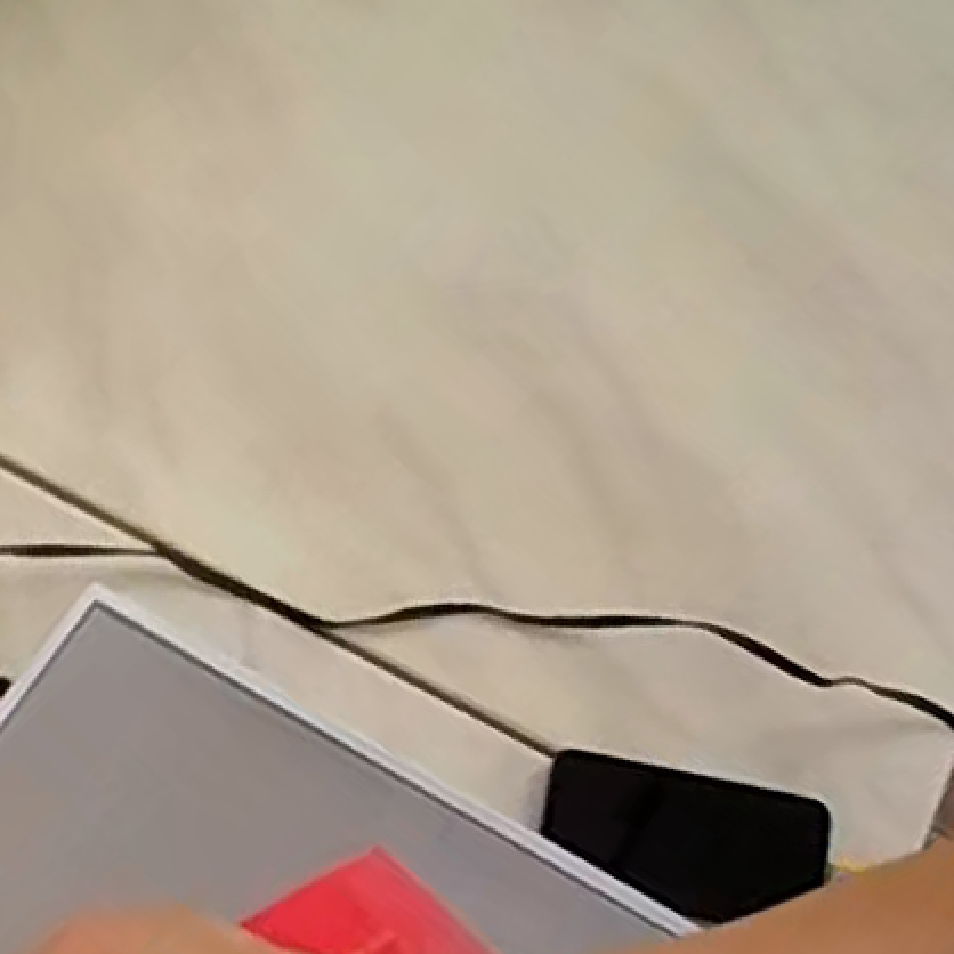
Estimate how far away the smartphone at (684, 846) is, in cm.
73.0
